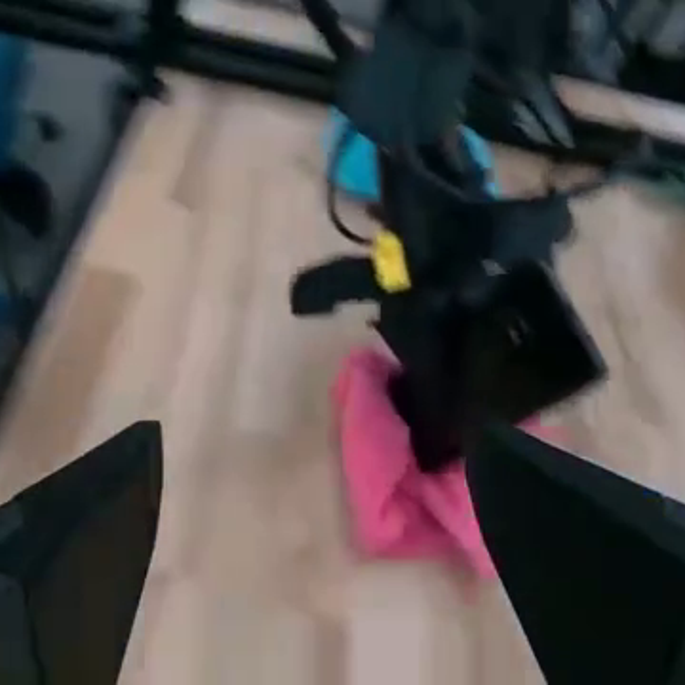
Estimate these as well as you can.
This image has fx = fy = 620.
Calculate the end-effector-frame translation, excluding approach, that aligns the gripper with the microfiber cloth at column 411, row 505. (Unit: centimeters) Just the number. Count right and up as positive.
8.4, -17.7
